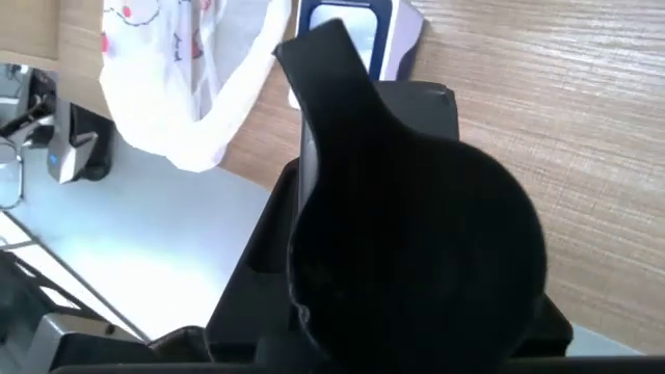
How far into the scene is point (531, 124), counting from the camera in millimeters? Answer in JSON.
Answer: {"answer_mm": 270}
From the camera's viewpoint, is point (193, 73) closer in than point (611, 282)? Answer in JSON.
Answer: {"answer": false}
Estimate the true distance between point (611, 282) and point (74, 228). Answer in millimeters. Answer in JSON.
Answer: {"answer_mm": 2678}
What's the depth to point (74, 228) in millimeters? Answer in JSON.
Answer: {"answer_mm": 2165}
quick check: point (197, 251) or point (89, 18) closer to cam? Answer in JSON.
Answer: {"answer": "point (89, 18)"}
